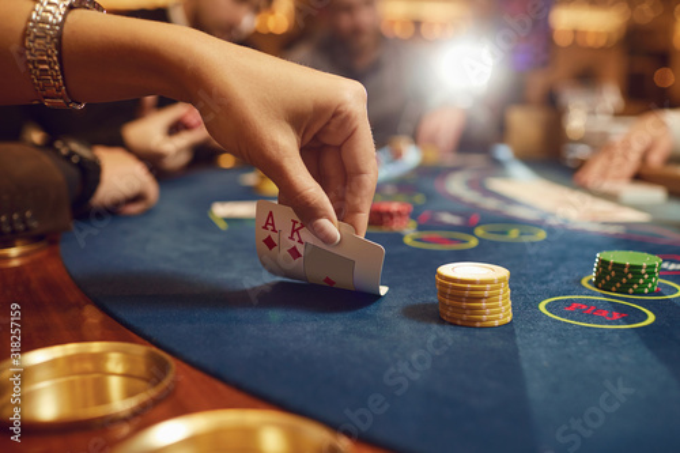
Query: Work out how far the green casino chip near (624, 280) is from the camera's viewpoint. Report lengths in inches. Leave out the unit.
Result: 21.4
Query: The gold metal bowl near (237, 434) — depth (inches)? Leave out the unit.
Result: 14.9
